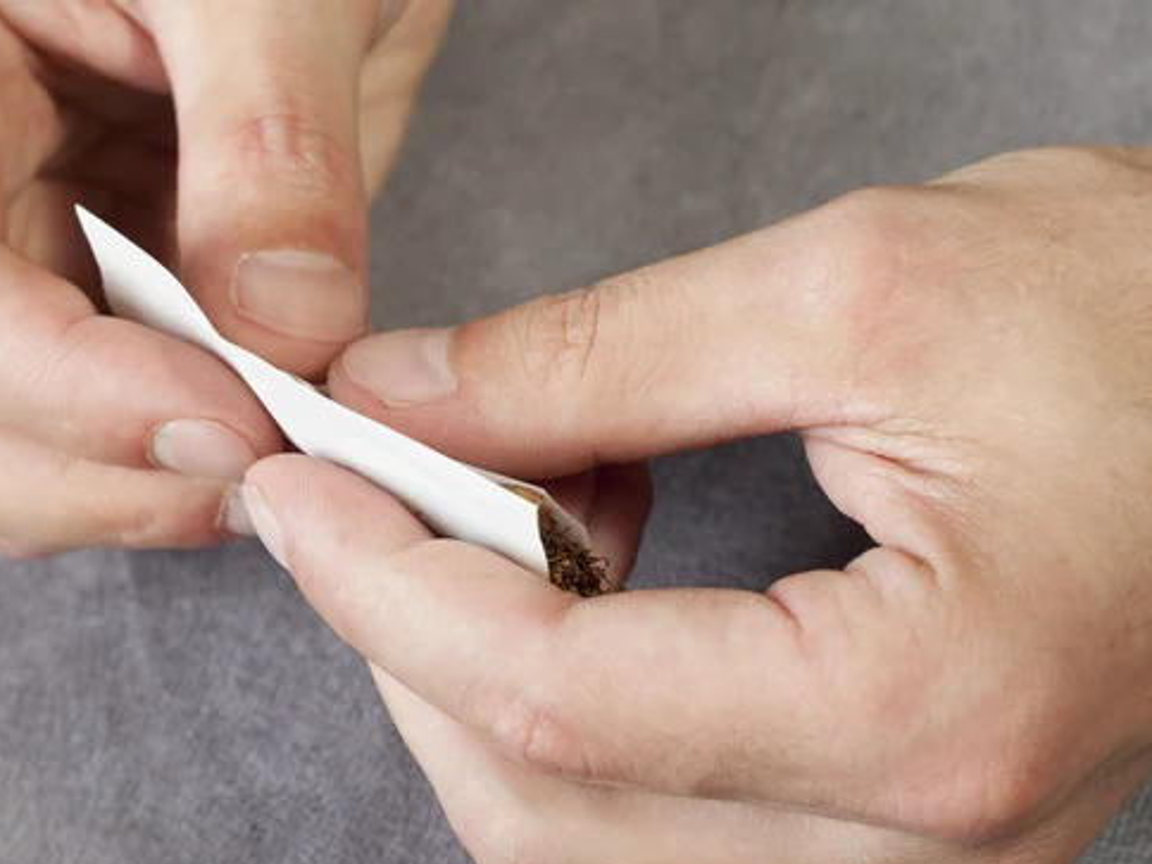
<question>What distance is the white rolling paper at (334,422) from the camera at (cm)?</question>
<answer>25.3 cm</answer>
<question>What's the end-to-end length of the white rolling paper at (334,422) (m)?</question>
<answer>0.066 m</answer>
